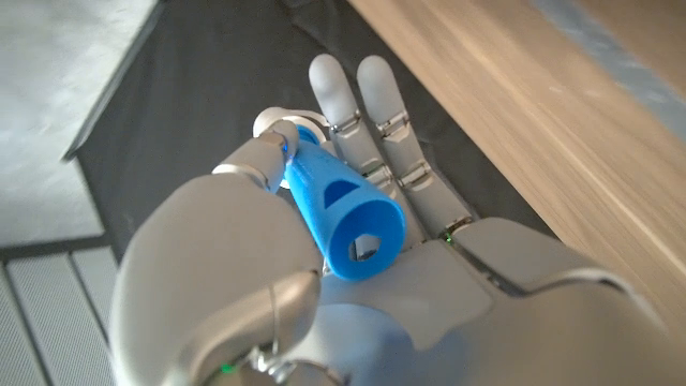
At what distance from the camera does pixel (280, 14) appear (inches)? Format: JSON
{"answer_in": 21.3}

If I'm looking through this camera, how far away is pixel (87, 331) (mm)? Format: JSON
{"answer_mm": 1022}

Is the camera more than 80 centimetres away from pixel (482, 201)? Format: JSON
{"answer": false}

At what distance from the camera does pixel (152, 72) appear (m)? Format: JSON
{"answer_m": 0.675}

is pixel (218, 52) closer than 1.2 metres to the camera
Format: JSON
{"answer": true}

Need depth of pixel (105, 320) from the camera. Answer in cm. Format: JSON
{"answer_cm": 109.0}

